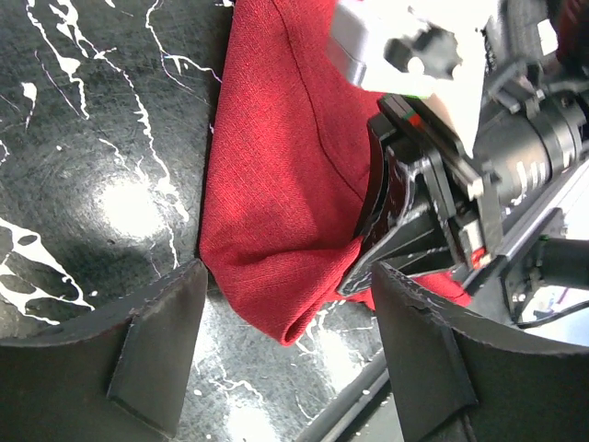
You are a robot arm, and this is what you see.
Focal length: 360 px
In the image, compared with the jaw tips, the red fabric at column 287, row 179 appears higher.
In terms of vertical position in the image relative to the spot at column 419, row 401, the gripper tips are further up.
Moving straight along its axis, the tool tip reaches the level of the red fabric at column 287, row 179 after 0.088 meters.
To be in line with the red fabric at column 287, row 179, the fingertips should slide 0.004 meters to the left.
